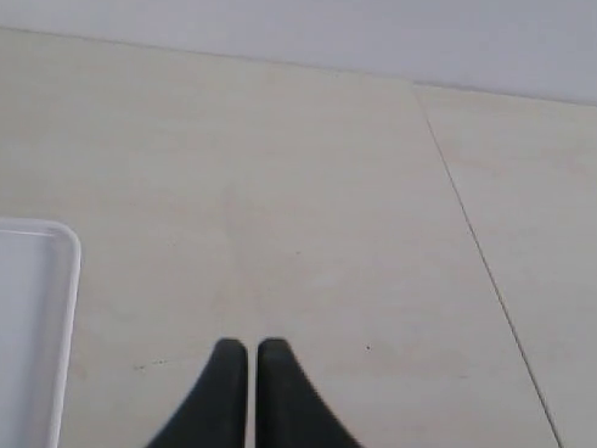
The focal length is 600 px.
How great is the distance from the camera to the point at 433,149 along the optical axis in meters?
0.696

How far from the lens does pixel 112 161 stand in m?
0.564

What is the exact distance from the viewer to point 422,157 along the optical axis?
0.680m

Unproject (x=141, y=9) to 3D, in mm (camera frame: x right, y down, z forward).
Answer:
(-167, -229, 634)

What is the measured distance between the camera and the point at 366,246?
0.571 m

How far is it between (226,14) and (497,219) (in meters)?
0.363

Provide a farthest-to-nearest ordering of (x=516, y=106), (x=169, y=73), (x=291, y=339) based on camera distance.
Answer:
(x=516, y=106)
(x=169, y=73)
(x=291, y=339)

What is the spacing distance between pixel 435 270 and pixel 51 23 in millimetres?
475

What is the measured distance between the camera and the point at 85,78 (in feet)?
2.073

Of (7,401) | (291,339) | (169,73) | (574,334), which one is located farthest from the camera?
(169,73)

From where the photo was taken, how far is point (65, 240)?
490 millimetres

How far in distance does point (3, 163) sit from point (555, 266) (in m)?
0.534

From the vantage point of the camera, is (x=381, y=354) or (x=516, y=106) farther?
(x=516, y=106)

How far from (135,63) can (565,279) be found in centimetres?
50.6

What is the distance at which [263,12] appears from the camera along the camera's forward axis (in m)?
0.658

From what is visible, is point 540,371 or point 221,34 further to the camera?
point 221,34

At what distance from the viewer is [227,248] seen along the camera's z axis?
0.529 m

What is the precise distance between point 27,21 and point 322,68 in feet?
1.098

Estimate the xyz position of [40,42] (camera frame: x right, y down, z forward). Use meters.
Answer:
(-0.285, -0.201, 0.652)

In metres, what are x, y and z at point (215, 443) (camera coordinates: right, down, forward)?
(-0.011, 0.029, 0.078)

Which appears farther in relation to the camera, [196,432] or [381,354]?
[381,354]

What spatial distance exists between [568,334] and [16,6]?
2.059 feet

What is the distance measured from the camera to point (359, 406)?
1.511 feet
